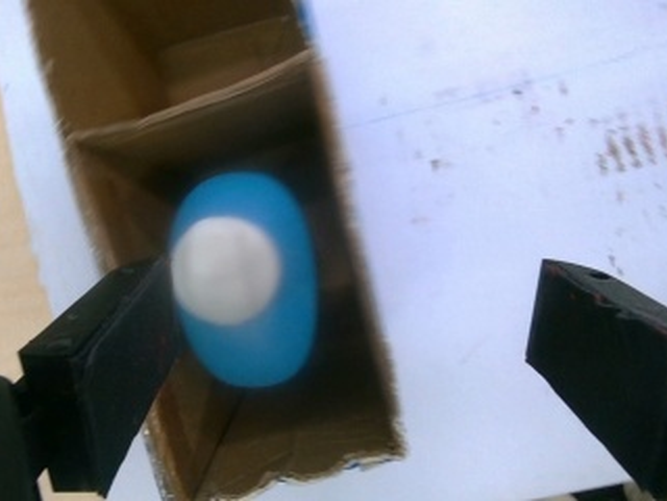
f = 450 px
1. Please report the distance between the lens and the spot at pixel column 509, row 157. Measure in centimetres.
33.1
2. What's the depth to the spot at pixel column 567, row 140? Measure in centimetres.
33.2
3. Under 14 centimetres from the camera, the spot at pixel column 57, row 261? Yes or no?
No.
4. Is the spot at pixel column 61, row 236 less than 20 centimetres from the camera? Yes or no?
No.
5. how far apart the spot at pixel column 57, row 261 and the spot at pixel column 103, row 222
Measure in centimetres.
20.8
